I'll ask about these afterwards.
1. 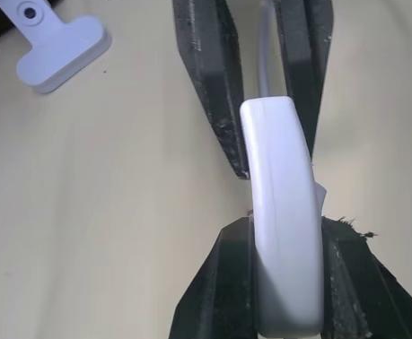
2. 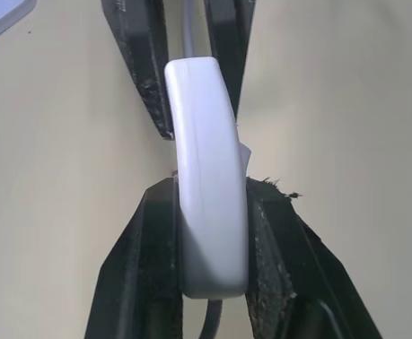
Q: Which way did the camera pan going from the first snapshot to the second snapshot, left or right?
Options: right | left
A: right
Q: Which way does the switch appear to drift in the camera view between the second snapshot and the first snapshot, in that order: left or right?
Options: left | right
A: right
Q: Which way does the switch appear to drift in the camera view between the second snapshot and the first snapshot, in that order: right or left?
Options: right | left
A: right
